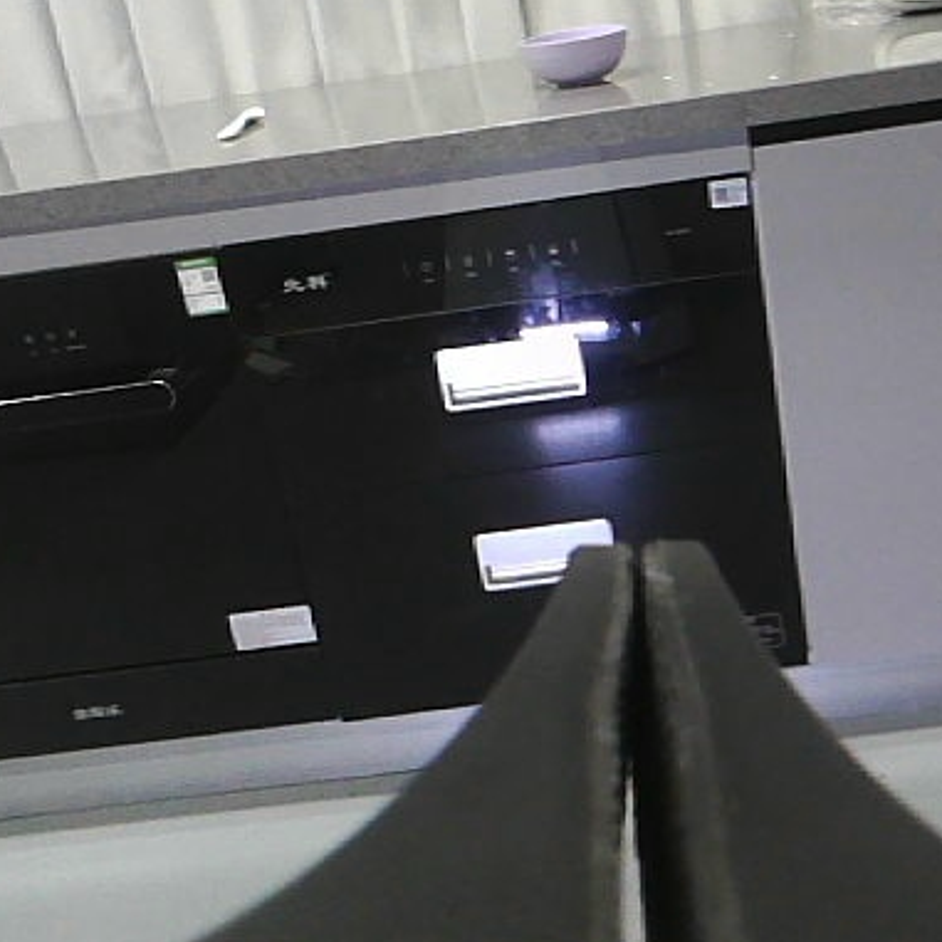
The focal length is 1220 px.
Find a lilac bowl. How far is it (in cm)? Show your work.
Pixel: (572, 55)
Endpoints: (530, 63), (623, 49)
Size in the image = sqrt((623 - 530)**2 + (63 - 49)**2) = 94 px
Real size ~ 11.1 cm
Distance = focal length * real size / size in the image = 1220 * 11.1 / 94 = 144.1 cm
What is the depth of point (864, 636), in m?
1.502
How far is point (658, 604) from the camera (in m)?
0.101
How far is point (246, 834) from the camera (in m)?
1.550
